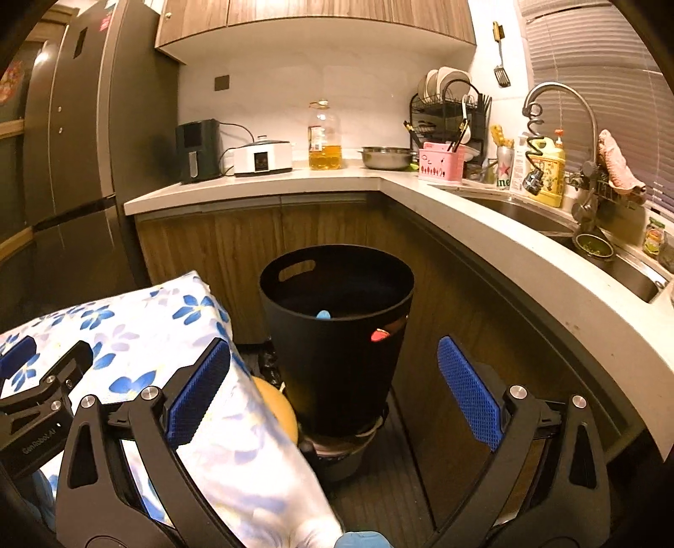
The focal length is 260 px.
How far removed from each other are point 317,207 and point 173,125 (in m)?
1.007

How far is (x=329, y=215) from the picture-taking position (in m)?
0.869

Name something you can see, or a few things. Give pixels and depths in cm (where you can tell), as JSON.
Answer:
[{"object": "black round trash bin", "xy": [337, 337], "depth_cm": 27.5}, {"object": "blue scrap", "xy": [323, 314]}, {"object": "flowered cloth", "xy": [169, 358], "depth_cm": 29.1}, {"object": "L-shaped counter", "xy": [485, 219], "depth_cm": 32.5}]

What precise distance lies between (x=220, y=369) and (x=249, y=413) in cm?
18.9

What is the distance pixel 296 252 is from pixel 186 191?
591mm

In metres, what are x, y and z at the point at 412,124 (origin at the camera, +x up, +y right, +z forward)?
(0.799, 0.441, 1.227)

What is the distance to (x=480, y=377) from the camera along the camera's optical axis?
0.075 m

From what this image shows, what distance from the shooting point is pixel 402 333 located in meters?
0.338

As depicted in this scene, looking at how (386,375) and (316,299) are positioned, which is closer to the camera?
(386,375)

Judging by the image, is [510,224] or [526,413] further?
[510,224]

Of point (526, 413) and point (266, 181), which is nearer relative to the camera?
point (526, 413)

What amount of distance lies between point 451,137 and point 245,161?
2.935 ft

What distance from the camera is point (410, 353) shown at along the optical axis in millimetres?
693

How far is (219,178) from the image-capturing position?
1014 millimetres

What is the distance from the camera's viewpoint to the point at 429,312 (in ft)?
1.841

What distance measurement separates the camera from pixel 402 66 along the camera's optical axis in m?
1.074

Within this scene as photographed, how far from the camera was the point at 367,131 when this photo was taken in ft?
4.078

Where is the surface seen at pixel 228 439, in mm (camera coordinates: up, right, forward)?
(-173, -106, 201)
